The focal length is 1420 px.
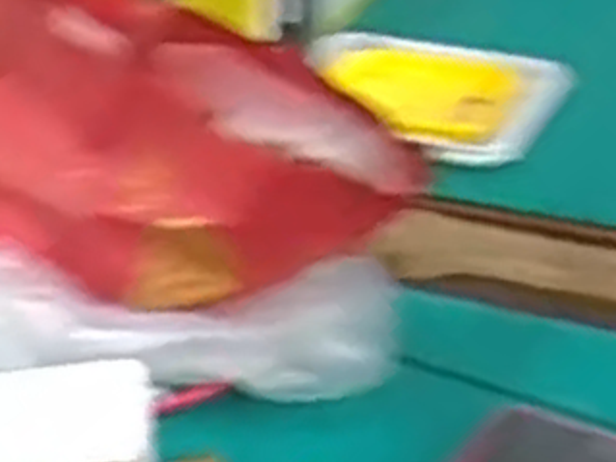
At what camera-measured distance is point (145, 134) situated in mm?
753

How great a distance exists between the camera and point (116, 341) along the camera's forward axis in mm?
720

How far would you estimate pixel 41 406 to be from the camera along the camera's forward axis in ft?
2.234

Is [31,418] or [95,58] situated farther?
[95,58]

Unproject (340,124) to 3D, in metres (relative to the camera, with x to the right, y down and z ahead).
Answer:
(0.017, -0.057, 0.758)

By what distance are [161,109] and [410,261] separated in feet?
1.155

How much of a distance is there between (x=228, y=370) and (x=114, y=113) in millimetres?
154

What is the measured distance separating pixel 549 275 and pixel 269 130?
31.9cm

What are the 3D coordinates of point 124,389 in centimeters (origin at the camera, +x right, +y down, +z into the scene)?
(-8.9, 7.6, 68.5)

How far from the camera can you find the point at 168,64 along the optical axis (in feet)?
2.545

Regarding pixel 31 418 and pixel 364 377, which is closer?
pixel 31 418

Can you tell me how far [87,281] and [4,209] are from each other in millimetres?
63

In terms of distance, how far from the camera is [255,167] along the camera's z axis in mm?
706

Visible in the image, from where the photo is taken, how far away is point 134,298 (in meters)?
0.773

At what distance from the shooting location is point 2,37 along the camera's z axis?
0.803 m

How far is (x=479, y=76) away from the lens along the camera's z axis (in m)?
1.163

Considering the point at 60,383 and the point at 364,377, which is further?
the point at 364,377

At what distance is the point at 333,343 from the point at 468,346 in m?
0.103

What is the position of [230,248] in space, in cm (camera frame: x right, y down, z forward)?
(-4.1, 0.9, 74.9)

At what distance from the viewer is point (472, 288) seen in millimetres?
1052

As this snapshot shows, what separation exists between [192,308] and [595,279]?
1.216ft
